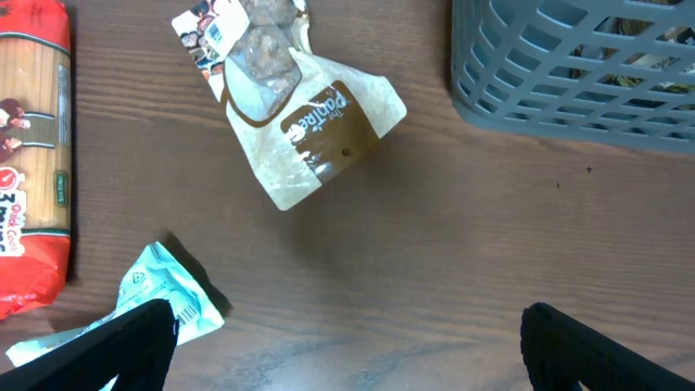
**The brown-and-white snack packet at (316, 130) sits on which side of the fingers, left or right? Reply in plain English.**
From what I can see, left.

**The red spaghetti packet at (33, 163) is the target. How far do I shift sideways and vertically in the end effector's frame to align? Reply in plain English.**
To center the red spaghetti packet at (33, 163) on the tool axis, the gripper moves 263 millimeters to the left and 31 millimeters down.

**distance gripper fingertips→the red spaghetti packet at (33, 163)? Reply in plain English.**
About 332 millimeters from the red spaghetti packet at (33, 163).

